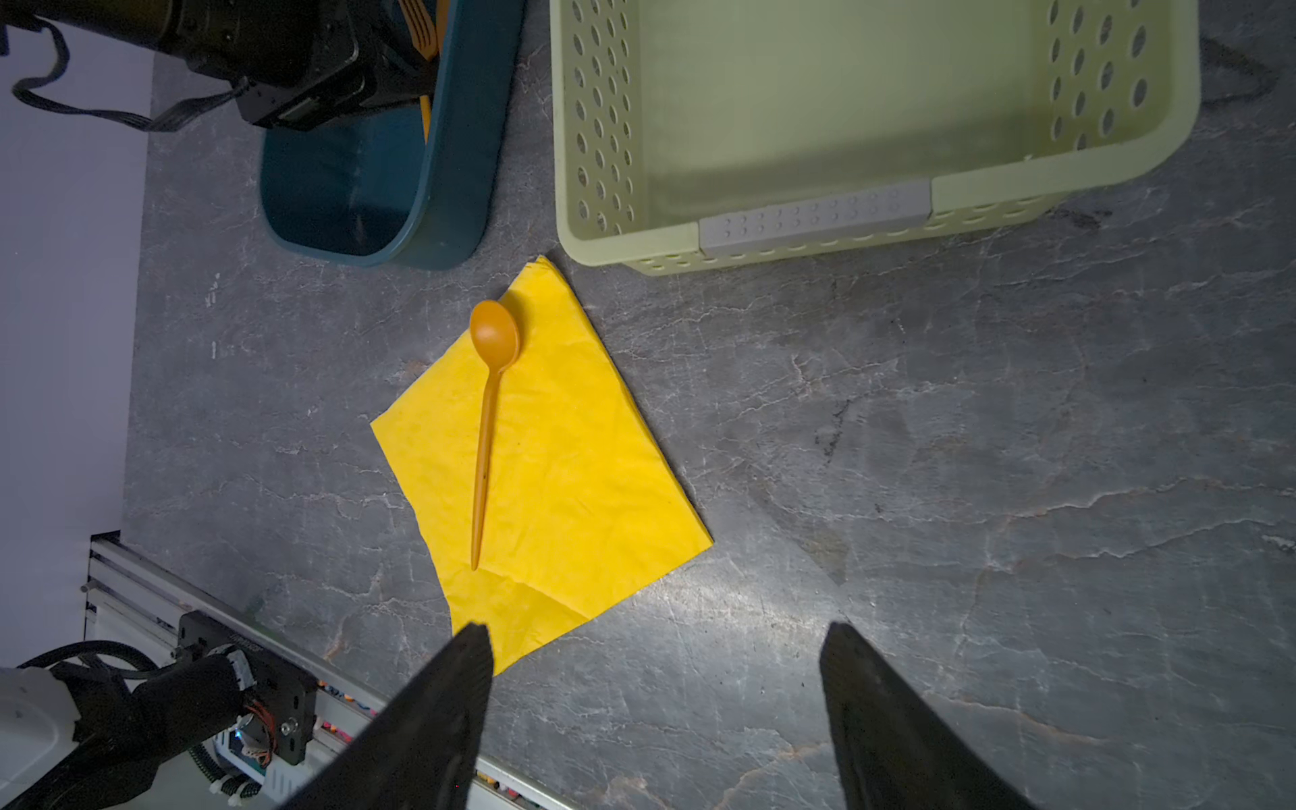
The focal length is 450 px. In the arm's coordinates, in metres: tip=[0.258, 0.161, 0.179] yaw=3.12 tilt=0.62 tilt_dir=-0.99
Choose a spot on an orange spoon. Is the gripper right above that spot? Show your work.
Orange spoon: pixel (493, 327)
Going straight down, the gripper lands at: (765, 498)
Offset right in the image: about -0.172 m
Offset up in the image: about 0.096 m
Image right, in the arm's axes = (cos(yaw), sin(yaw)) = (cos(3.12), sin(3.12)) = (-1.000, 0.022)
Image up, in the arm's axes = (-sin(yaw), cos(yaw)) = (-0.022, -1.000)
Move = offset right * image right + offset up * image up = -0.172 * (-1.000, 0.022) + 0.096 * (-0.022, -1.000) = (0.170, -0.100) m
Goal = tip + move = (0.258, 0.161) + (0.170, -0.100) = (0.428, 0.061) m
Length of the move = sqrt(0.170^2 + (-0.100)^2) = 0.197 m
Lined up (within 0.02 m)? 0.197 >= 0.02, so no
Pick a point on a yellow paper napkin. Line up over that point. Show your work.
Yellow paper napkin: pixel (591, 518)
Going straight down, the gripper lands at: (765, 498)
Offset right in the image: about -0.107 m
Offset up in the image: about -0.018 m
Image right, in the arm's axes = (cos(yaw), sin(yaw)) = (cos(3.12), sin(3.12)) = (-1.000, 0.022)
Image up, in the arm's axes = (-sin(yaw), cos(yaw)) = (-0.022, -1.000)
Move = offset right * image right + offset up * image up = -0.107 * (-1.000, 0.022) + (-0.018) * (-0.022, -1.000) = (0.107, 0.016) m
Goal = tip + move = (0.258, 0.161) + (0.107, 0.016) = (0.365, 0.177) m
Length of the move = sqrt(0.107^2 + 0.016^2) = 0.108 m
Lined up before the move (within 0.02 m)? 0.108 >= 0.02, so no
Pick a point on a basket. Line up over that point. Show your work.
Basket: pixel (763, 130)
Going straight down, the gripper lands at: (765, 498)
Offset right in the image: about 0.003 m
Offset up in the image: about 0.187 m
Image right, in the arm's axes = (cos(yaw), sin(yaw)) = (cos(3.12), sin(3.12)) = (-1.000, 0.022)
Image up, in the arm's axes = (-sin(yaw), cos(yaw)) = (-0.022, -1.000)
Move = offset right * image right + offset up * image up = 0.003 * (-1.000, 0.022) + 0.187 * (-0.022, -1.000) = (-0.007, -0.187) m
Goal = tip + move = (0.258, 0.161) + (-0.007, -0.187) = (0.251, -0.026) m
Length of the move = sqrt((-0.007)^2 + (-0.187)^2) = 0.187 m
Lined up before the move (within 0.02 m)? 0.187 >= 0.02, so no
